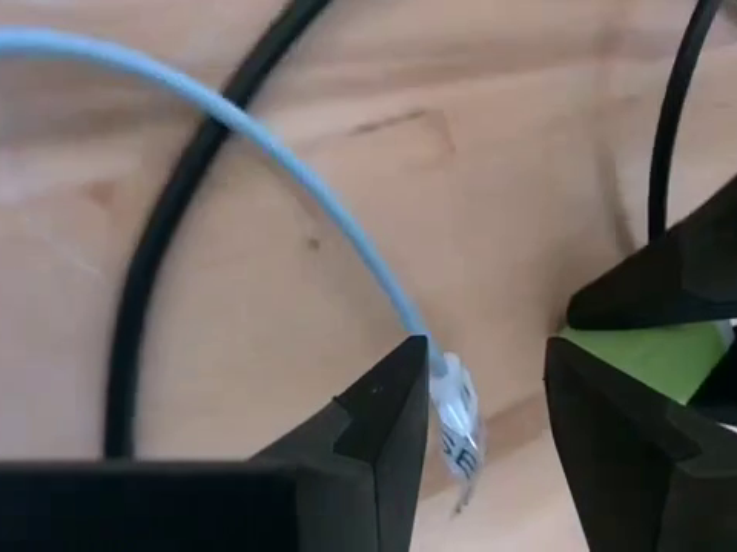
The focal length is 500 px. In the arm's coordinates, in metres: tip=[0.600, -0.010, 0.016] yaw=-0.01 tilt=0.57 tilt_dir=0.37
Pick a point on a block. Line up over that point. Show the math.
Block: at (651, 356)
Going straight down, the gripper lands at: (442, 336)
Offset right in the picture ≈ 0.051 m
Offset up in the picture ≈ -0.007 m
Picture right, in the arm's axes = (cos(yaw), sin(yaw)) = (cos(-0.01), sin(-0.01)) = (1.000, -0.010)
Picture up, in the arm's axes = (-sin(yaw), cos(yaw)) = (0.010, 1.000)
Move = offset right * picture right + offset up * picture up = 0.051 * (1.000, -0.010) + (-0.007) * (0.010, 1.000) = (0.051, -0.008) m
Goal = tip + move = (0.600, -0.010) + (0.051, -0.008) = (0.651, -0.018) m
Distance to move = sqrt(0.051^2 + (-0.008)^2) = 0.052 m
Already lined up (within 0.02 m)? 0.052 >= 0.02, so no
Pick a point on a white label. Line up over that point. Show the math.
White label: at (456, 437)
Going straight down, the gripper lands at: (442, 336)
Offset right in the picture ≈ 0.004 m
Offset up in the picture ≈ -0.029 m
Picture right, in the arm's axes = (cos(yaw), sin(yaw)) = (cos(-0.01), sin(-0.01)) = (1.000, -0.010)
Picture up, in the arm's axes = (-sin(yaw), cos(yaw)) = (0.010, 1.000)
Move = offset right * picture right + offset up * picture up = 0.004 * (1.000, -0.010) + (-0.029) * (0.010, 1.000) = (0.004, -0.029) m
Goal = tip + move = (0.600, -0.010) + (0.004, -0.029) = (0.604, -0.039) m
Distance to move = sqrt(0.004^2 + (-0.029)^2) = 0.029 m
Already lined up (within 0.02 m)? 0.029 >= 0.02, so no
